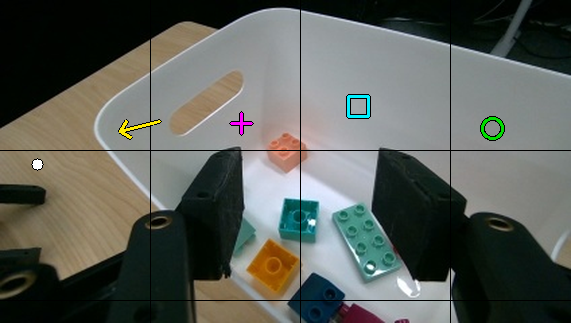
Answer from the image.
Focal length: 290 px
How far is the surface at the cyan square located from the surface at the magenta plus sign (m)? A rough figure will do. 0.12
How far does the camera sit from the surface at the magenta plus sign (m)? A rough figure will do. 0.30
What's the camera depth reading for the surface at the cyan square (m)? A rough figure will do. 0.26
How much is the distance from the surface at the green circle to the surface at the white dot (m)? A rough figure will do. 0.51
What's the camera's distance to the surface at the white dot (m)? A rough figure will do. 0.39
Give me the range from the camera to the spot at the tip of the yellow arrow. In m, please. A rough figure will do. 0.20
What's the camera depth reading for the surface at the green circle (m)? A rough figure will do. 0.19
